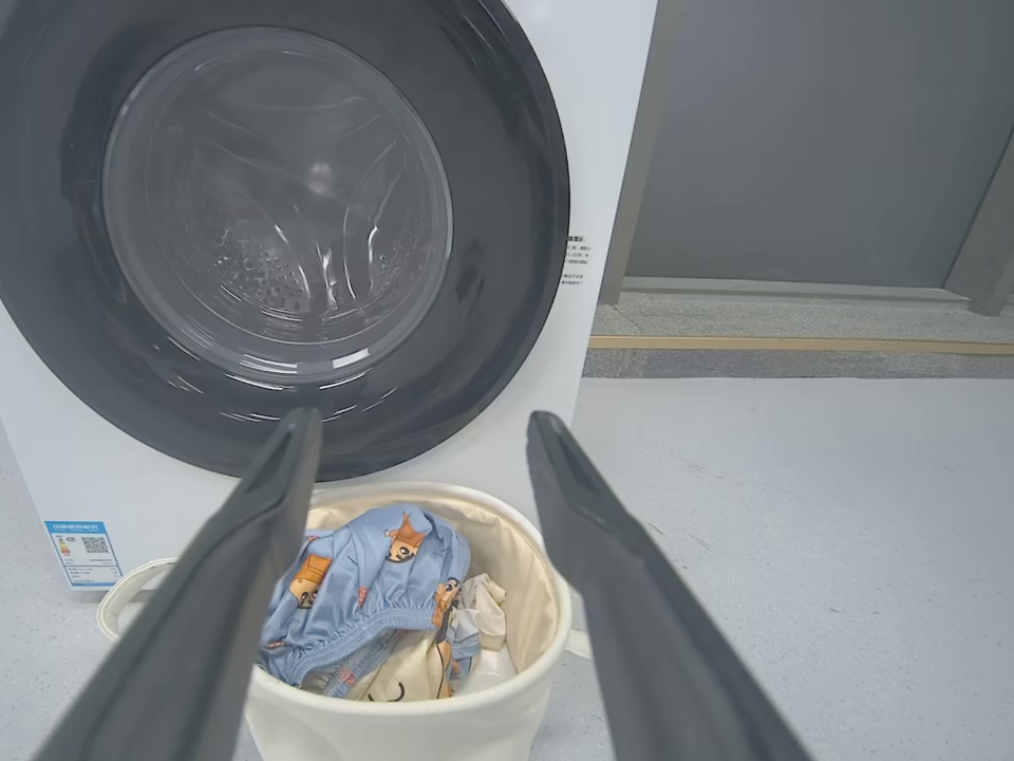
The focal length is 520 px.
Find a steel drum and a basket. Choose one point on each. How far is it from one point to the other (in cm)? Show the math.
Steel drum: at (264, 265), depth ≈ 50.6 cm
Basket: at (527, 625), depth ≈ 48.9 cm
Offset across the image ≈ 43.0 cm
Depth offset = 50.6 - 48.9 = 1.7 cm
Total distance = √(offset across the image² + depth offset²) = √(43.0² + 1.7²) = 43.0 cm
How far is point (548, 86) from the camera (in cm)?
40.0
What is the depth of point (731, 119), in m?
1.451
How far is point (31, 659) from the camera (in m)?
0.586
